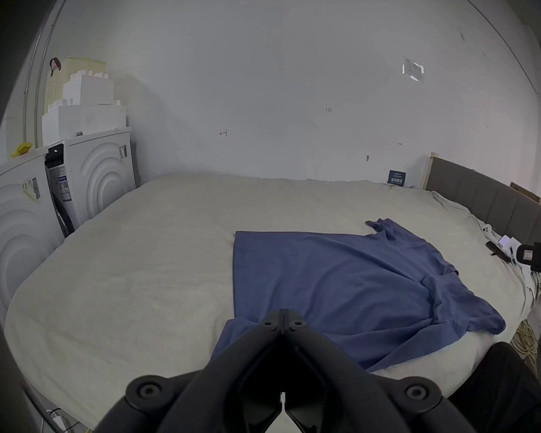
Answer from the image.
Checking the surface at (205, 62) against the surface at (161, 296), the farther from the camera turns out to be the surface at (205, 62).
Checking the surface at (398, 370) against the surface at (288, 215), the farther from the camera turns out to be the surface at (288, 215).
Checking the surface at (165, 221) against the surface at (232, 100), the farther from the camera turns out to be the surface at (232, 100).
